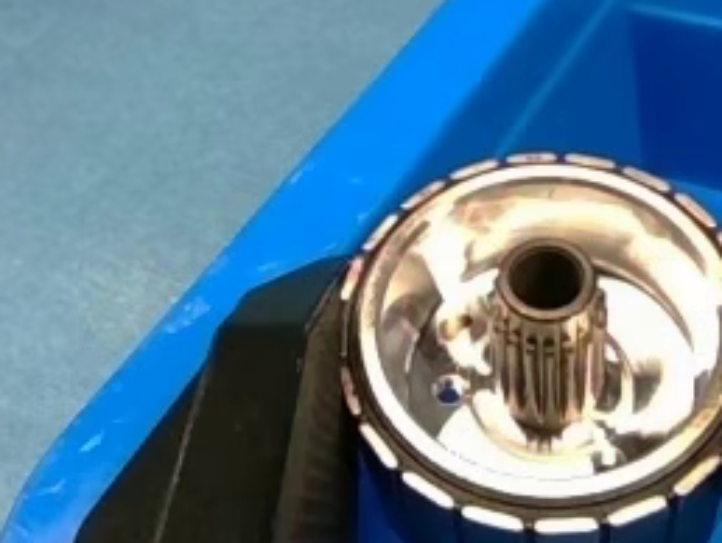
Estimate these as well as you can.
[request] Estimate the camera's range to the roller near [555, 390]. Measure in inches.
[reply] Looks like 3.2 inches.
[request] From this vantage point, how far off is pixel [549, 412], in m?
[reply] Approximately 0.083 meters.
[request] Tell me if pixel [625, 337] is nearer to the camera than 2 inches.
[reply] no
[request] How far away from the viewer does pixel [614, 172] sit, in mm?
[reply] Estimated at 93 millimeters.
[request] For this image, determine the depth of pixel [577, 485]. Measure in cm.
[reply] The depth is 7.9 centimeters.
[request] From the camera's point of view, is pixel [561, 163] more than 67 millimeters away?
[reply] yes
